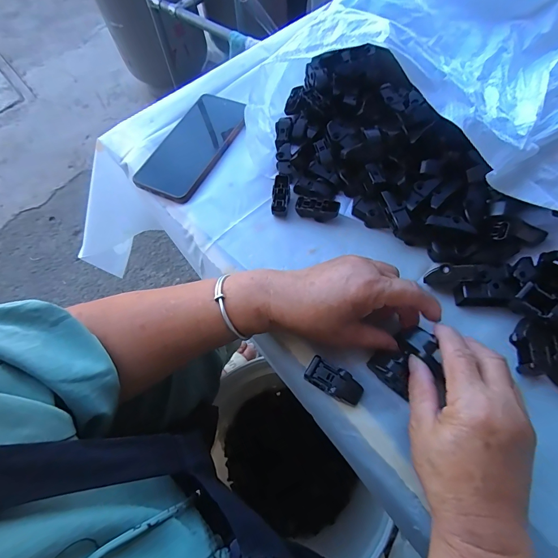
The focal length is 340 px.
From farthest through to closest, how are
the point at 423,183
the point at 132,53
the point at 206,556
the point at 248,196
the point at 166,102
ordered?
the point at 132,53 > the point at 166,102 > the point at 248,196 > the point at 423,183 > the point at 206,556

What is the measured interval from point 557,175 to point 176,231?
0.37 metres

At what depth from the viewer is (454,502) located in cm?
20.6

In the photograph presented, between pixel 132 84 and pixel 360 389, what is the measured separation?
154.0cm

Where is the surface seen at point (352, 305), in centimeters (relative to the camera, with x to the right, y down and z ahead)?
(5.7, 2.1, 26.1)

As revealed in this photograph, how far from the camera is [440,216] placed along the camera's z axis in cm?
32.5

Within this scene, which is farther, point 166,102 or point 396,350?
point 166,102

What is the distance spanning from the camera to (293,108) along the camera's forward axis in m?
0.43

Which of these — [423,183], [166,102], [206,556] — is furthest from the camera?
[166,102]

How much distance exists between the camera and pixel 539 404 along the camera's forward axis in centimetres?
28.1

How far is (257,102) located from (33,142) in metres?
1.31

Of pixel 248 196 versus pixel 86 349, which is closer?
pixel 86 349

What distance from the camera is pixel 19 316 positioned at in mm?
259

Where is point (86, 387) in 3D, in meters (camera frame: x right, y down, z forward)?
(-0.140, 0.079, 0.248)

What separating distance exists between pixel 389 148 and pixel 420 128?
0.115ft

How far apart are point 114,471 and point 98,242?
0.38m

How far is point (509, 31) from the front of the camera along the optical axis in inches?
11.92

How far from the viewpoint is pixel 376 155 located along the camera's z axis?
13.79 inches

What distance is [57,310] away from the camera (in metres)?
0.27

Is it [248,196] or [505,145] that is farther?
[248,196]

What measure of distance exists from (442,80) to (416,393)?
0.23m

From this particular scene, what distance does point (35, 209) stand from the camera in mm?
1143

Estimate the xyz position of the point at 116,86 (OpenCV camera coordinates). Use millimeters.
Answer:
(-656, -775, 1373)
